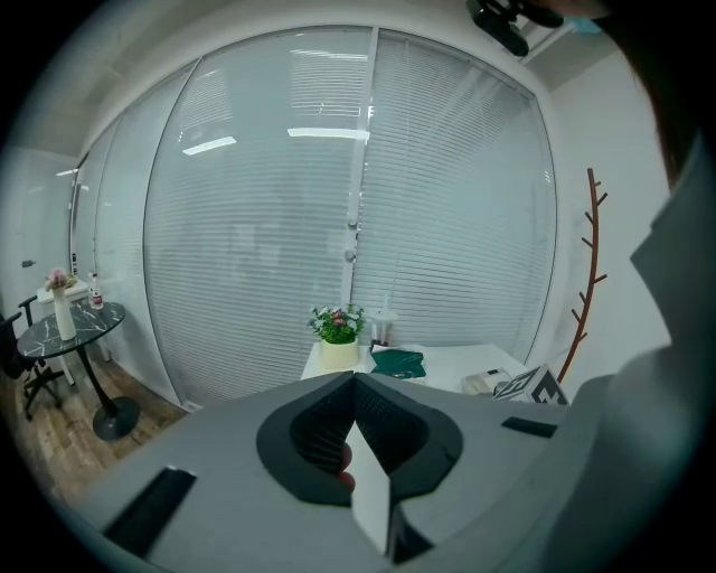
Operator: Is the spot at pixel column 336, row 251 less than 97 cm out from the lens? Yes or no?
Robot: Yes.
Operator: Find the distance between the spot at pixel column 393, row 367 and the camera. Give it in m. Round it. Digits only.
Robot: 0.42
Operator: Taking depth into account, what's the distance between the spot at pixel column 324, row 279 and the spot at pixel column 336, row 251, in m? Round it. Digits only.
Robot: 0.10
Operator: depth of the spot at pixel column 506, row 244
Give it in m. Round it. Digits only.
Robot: 0.59
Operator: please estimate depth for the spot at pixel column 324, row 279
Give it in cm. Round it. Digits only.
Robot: 57
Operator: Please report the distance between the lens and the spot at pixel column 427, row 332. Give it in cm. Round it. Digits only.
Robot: 64
